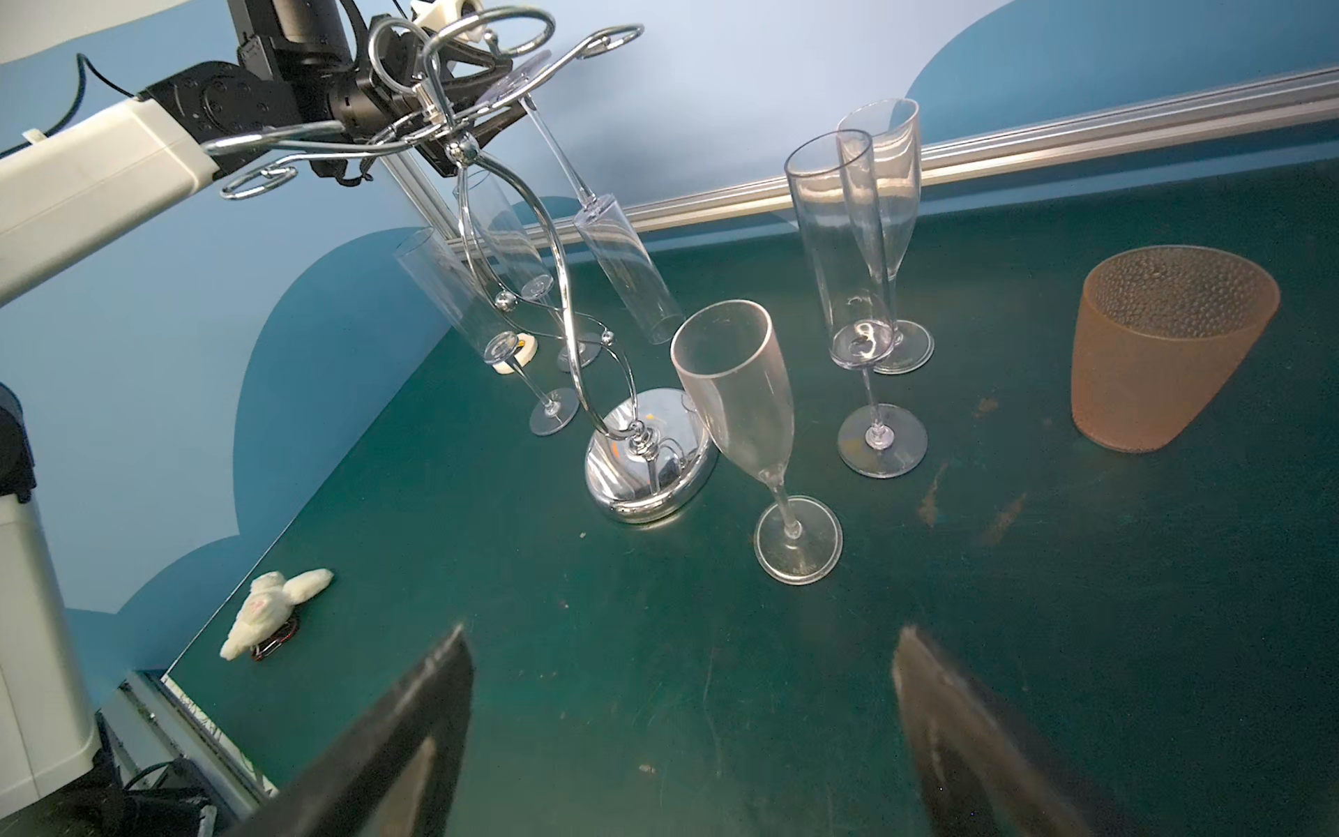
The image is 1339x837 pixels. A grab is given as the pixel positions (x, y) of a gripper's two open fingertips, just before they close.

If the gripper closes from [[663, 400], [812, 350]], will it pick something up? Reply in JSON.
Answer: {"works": true}

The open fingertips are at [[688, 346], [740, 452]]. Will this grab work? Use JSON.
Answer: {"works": true}

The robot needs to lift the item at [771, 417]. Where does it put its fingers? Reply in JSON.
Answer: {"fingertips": [[672, 405], [799, 349]]}

